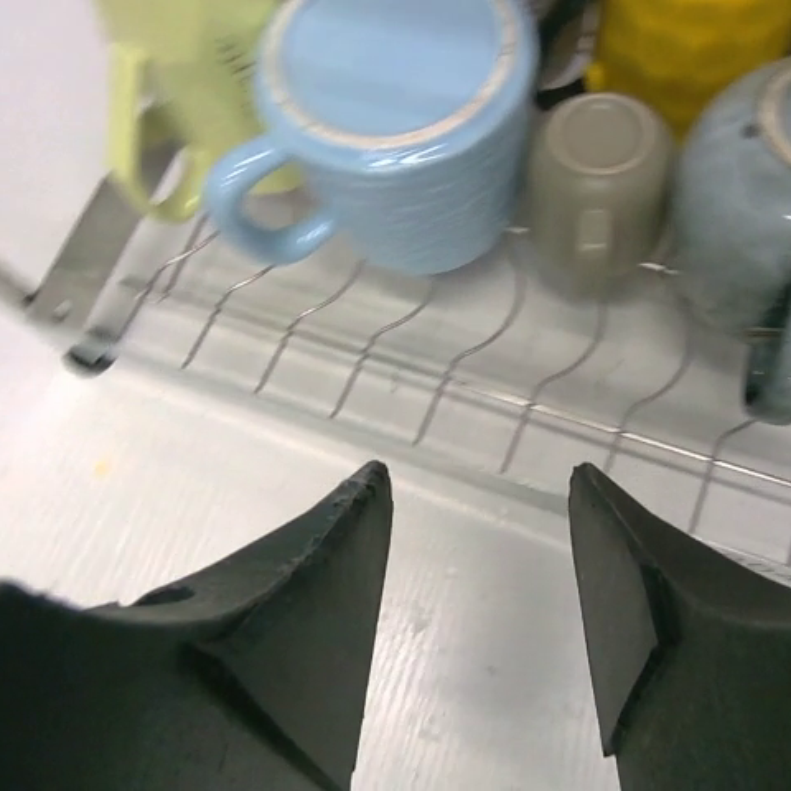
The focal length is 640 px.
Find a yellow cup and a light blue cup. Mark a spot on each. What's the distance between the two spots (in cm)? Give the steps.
Yellow cup: pixel (178, 53), depth ~ 23.3 cm
Light blue cup: pixel (394, 99), depth ~ 21.5 cm
Difference in the image plane ~ 8.6 cm
Depth difference = 23.3 - 21.5 = 1.8 cm
Straight-line distance = sqrt(difference in the image plane**2 + depth difference**2) = sqrt(8.6**2 + 1.8**2) = 8.8 cm
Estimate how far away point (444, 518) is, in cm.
29.5
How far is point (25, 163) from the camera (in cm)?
37.7
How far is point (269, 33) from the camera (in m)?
0.227
